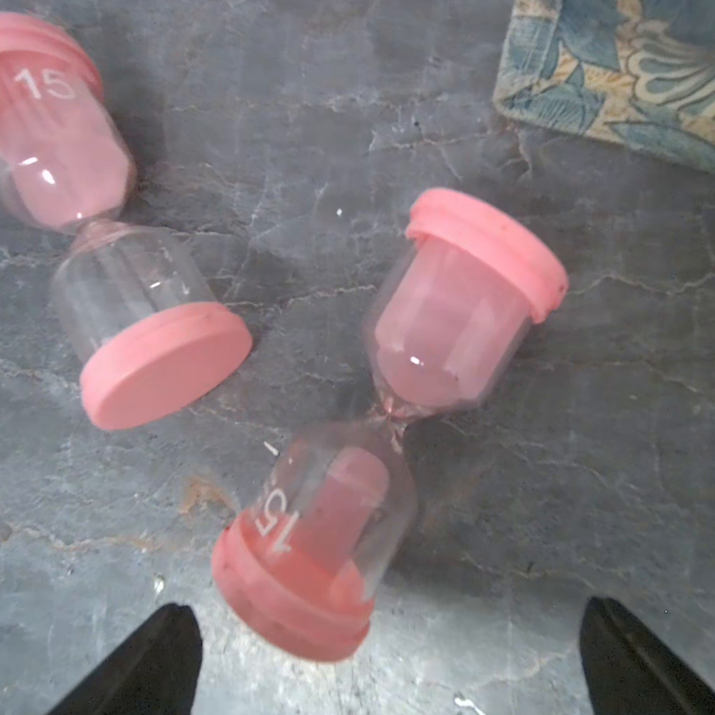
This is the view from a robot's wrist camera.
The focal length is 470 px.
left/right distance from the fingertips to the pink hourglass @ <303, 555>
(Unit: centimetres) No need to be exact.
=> That's 2 centimetres left.
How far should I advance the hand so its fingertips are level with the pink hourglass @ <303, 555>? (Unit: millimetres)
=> Around 15 millimetres forward.
